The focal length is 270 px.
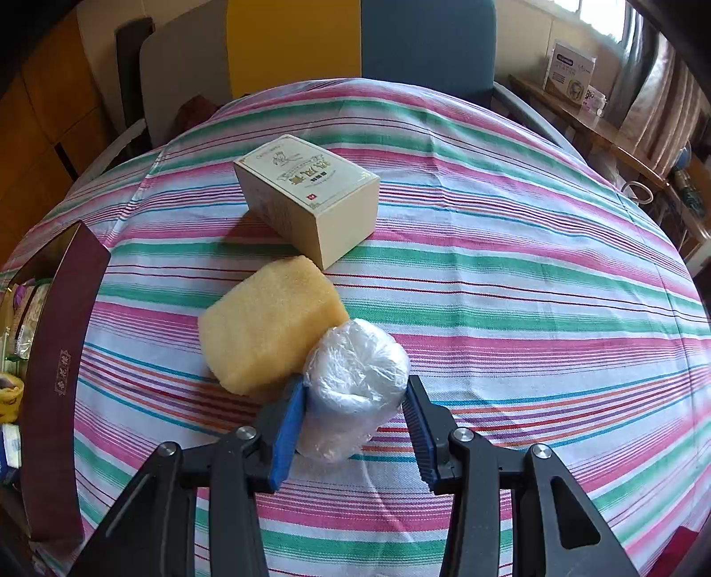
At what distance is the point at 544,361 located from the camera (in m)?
0.143

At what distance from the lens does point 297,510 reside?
0.353 ft

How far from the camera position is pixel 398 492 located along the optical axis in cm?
11.3

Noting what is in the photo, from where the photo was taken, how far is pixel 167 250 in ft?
0.620

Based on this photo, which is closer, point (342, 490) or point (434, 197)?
point (342, 490)

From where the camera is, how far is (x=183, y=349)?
149 millimetres

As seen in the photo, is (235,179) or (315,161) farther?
(235,179)

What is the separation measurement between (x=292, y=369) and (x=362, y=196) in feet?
0.345

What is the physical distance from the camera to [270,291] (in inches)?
4.79

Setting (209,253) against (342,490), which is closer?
(342,490)

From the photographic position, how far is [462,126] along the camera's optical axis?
0.237 metres

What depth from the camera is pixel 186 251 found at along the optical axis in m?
0.187

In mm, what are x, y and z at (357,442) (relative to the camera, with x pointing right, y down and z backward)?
(2, 60, -114)

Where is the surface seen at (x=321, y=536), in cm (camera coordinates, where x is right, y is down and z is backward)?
(-1.6, 11.2, -10.0)

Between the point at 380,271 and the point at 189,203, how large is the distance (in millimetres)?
197

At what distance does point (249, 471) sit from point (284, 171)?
0.530ft

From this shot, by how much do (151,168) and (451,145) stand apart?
0.374 m
